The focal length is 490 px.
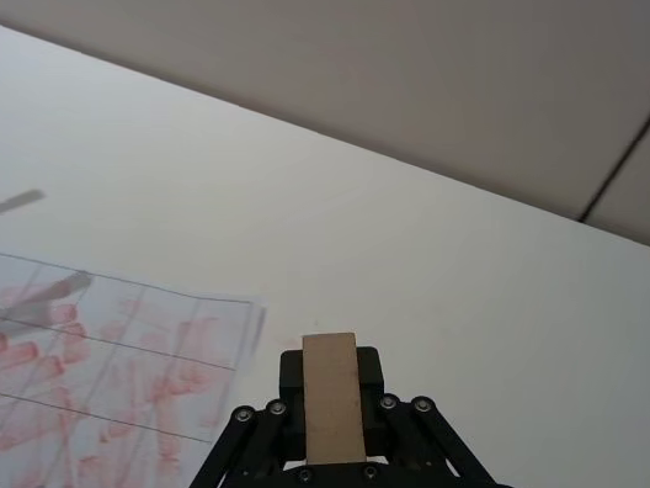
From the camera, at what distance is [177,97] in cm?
40.3

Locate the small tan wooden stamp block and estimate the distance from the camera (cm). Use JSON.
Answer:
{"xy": [333, 399], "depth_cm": 14.7}

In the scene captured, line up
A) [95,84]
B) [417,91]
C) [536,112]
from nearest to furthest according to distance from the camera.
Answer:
[536,112] → [417,91] → [95,84]

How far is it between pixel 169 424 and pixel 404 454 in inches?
5.88

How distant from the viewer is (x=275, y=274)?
0.30m

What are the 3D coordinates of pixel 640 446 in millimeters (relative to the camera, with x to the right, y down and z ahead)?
(166, 107, 257)

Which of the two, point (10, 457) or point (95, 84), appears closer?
point (10, 457)

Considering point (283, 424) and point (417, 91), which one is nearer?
point (283, 424)

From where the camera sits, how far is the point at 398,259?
322 millimetres

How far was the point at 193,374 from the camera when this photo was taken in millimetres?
256

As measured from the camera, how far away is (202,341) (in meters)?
0.27

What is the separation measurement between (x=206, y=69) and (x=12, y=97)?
0.16 m

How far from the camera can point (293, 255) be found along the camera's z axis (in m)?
0.32

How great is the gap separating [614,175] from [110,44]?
42.8 cm

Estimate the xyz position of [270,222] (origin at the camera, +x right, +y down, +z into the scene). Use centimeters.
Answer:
(-3.7, -1.5, 33.1)

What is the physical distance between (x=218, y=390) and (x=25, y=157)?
0.23 meters

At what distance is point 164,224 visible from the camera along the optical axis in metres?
0.32

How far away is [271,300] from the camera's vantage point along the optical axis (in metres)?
0.29
